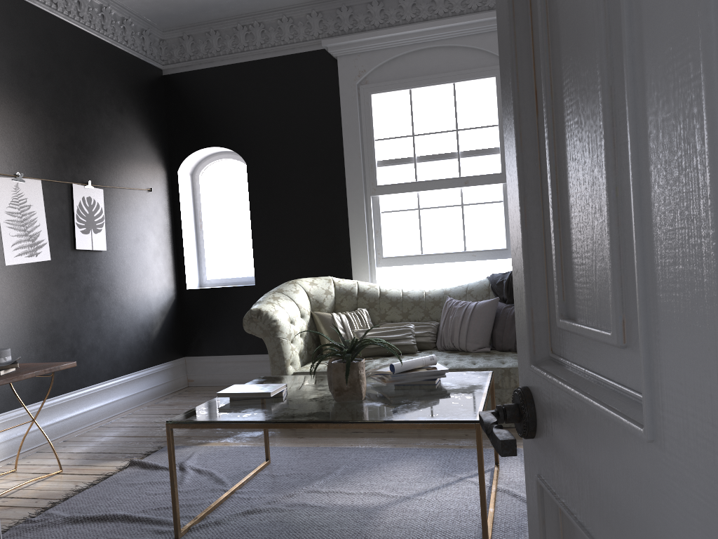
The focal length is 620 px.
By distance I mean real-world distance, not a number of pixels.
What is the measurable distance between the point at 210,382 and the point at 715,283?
680cm

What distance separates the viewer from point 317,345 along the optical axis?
554cm

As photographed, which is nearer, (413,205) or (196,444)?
(196,444)

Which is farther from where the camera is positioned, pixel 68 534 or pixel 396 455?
pixel 396 455

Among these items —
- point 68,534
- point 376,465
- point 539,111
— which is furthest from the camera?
point 376,465

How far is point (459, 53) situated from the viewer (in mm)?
5964

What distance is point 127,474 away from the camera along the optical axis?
12.9 ft

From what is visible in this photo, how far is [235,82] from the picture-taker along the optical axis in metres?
6.67

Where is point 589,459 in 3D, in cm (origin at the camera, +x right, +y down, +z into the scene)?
(26, 20, 70)

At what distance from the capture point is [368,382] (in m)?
3.50

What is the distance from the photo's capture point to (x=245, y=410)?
301 centimetres

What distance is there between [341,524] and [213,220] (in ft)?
16.0

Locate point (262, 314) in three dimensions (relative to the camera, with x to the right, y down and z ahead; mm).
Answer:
(-763, 254, 4919)

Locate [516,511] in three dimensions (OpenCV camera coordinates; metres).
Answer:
(0.75, 1.09, 2.96)

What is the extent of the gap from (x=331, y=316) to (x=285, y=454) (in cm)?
157

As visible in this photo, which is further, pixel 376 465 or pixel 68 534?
pixel 376 465

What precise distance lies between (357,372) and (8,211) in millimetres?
3279

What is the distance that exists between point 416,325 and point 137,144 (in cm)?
341

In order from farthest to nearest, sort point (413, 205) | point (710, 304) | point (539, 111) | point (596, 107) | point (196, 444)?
point (413, 205)
point (196, 444)
point (539, 111)
point (596, 107)
point (710, 304)

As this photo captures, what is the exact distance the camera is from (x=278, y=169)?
21.6 ft

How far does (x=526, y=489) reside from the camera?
1002 millimetres

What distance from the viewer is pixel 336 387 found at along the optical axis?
3032 mm

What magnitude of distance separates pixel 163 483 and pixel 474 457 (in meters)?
1.88
